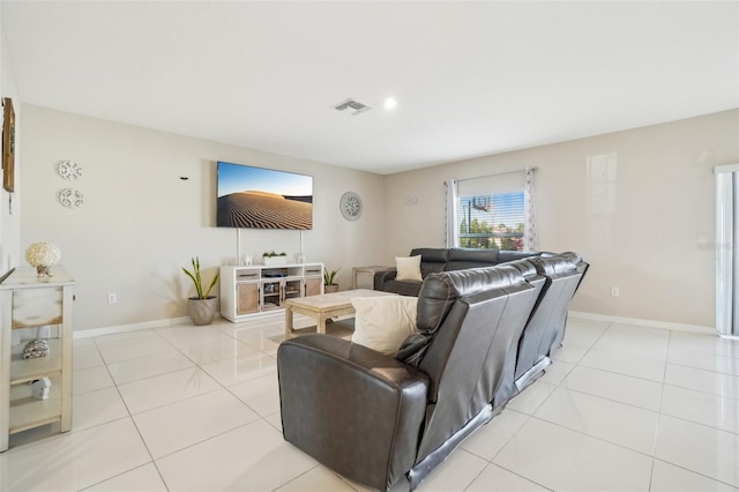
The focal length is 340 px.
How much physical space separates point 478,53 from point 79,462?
3.47m

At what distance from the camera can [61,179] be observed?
3650mm

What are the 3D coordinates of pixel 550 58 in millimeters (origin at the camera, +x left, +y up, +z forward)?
(-1389, 1443, 2604)

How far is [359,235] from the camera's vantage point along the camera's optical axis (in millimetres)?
6730

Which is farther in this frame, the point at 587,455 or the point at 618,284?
the point at 618,284

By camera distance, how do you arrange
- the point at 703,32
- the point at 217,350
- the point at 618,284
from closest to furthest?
the point at 703,32 < the point at 217,350 < the point at 618,284

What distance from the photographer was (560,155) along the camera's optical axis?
4836 mm

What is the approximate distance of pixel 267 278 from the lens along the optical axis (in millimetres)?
4809

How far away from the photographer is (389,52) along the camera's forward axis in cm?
250

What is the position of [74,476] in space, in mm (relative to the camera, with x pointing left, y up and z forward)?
(1364, -1065, 1565)

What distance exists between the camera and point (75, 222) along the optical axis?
372cm

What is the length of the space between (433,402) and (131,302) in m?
4.10

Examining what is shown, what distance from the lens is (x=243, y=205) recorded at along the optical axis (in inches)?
193

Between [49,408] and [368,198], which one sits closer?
[49,408]

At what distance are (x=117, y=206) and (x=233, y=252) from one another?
1.50 metres

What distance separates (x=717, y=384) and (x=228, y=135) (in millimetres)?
5496

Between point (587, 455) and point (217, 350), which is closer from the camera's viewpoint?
point (587, 455)

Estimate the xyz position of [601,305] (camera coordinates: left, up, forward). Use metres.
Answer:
(-3.10, -0.80, 4.54)

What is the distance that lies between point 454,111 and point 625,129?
2.41 metres

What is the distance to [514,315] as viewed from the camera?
5.89ft

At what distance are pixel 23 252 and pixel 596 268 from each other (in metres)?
6.63

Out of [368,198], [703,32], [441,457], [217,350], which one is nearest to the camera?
[441,457]

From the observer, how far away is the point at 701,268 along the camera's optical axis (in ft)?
12.6
